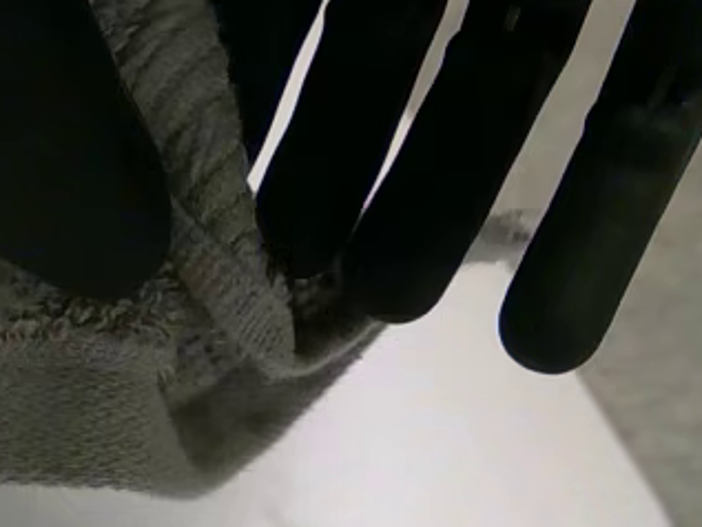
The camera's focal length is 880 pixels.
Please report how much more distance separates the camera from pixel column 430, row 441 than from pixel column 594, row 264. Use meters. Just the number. 0.361
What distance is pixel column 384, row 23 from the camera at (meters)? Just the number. 0.138
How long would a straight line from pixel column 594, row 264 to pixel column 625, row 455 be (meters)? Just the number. 0.617
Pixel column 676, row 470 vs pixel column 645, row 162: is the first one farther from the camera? yep
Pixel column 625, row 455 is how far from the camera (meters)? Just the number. 0.696
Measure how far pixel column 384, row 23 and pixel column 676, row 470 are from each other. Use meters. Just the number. 0.635
